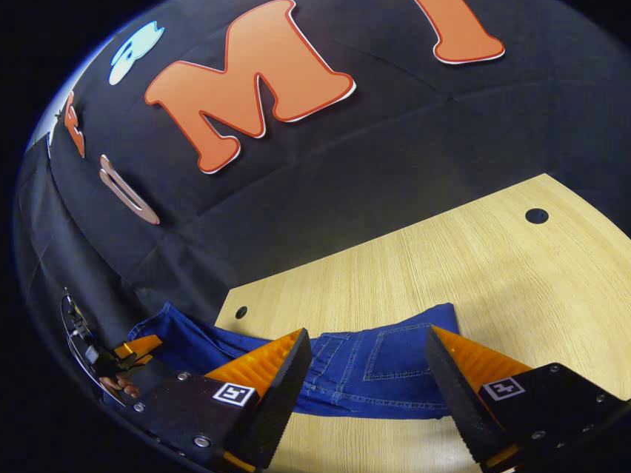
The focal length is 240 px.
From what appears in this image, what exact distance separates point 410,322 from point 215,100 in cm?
53.1

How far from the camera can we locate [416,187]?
1.438 ft

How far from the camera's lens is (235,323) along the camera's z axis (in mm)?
614

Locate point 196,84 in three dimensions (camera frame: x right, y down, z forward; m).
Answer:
(-0.232, -0.297, 0.298)

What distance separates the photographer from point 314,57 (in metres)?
0.264

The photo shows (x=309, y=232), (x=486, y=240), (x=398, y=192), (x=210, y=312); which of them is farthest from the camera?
(x=210, y=312)

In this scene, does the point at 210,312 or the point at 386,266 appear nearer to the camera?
the point at 386,266

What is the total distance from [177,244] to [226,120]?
0.448 metres

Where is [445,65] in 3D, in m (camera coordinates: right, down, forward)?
(0.190, -0.319, 0.242)

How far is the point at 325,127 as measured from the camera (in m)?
0.358

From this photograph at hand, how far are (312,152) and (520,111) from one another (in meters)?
0.425

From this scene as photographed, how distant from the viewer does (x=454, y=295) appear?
12.66 inches

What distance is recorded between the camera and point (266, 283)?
0.684 metres

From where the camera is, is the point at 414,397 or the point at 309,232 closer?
the point at 414,397

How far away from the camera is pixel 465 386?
6.5 centimetres

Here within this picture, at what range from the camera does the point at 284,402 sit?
3.35 inches

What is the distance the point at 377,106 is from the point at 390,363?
44.2cm

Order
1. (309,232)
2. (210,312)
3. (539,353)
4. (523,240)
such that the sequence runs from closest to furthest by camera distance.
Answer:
(539,353) → (523,240) → (309,232) → (210,312)

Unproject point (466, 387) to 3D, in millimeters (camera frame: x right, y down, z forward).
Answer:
(58, 73, 64)

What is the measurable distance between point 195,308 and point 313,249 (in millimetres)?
617

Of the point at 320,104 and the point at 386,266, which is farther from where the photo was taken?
the point at 386,266

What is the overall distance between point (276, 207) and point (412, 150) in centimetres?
30.2

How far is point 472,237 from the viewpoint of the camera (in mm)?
390
